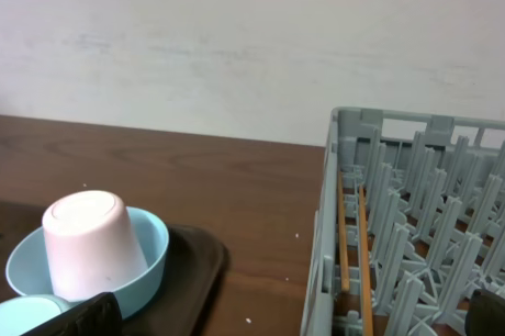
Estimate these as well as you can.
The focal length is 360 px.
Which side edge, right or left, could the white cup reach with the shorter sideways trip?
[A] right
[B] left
[B]
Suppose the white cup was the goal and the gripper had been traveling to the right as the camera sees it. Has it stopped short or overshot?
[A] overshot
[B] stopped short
[A]
